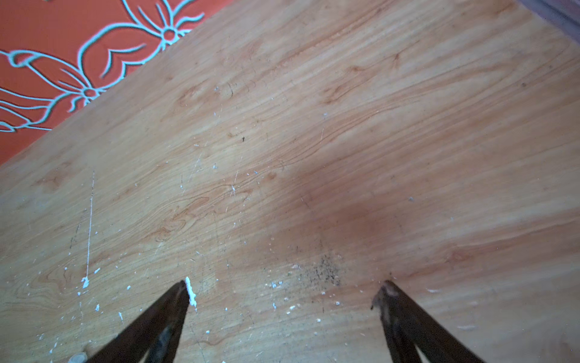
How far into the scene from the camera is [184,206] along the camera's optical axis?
244 mm

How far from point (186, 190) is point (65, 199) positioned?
27.3cm

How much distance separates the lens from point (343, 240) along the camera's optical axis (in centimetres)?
16.8

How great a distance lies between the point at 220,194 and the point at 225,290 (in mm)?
91

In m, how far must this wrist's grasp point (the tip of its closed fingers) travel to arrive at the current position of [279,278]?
0.088

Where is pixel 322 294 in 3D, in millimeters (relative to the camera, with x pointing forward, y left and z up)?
(161, -31, -88)

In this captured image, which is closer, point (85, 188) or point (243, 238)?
point (243, 238)

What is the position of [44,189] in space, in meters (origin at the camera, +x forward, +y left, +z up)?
(0.388, 0.456, -0.026)

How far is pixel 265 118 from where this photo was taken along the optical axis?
0.243m

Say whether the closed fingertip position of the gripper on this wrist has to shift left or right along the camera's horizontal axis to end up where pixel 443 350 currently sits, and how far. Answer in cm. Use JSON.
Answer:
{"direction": "right", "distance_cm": 4.7}

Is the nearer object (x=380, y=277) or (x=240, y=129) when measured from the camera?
(x=380, y=277)

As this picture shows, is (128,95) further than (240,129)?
Yes

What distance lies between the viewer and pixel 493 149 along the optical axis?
151 mm

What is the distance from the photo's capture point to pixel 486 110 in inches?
6.35

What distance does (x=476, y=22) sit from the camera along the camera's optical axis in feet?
0.615

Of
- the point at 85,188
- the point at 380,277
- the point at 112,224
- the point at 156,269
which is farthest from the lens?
the point at 85,188

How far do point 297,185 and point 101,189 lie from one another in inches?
12.62

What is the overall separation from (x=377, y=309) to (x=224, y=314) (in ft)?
0.426

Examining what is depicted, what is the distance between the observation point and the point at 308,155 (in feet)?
0.675

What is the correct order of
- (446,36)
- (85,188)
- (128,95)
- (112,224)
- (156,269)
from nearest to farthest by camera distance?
(446,36)
(156,269)
(112,224)
(85,188)
(128,95)

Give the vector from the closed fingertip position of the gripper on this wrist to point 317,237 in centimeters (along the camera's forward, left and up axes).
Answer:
(8.2, -3.0, 0.0)

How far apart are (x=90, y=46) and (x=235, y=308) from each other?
20.63 inches

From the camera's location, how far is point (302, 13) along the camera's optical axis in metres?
0.281

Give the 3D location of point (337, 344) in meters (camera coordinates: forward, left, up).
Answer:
(0.147, -0.039, -0.114)

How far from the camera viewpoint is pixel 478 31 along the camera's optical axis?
0.604 feet

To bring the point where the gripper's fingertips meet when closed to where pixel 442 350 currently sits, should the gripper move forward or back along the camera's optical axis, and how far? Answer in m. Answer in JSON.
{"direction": "back", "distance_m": 0.036}
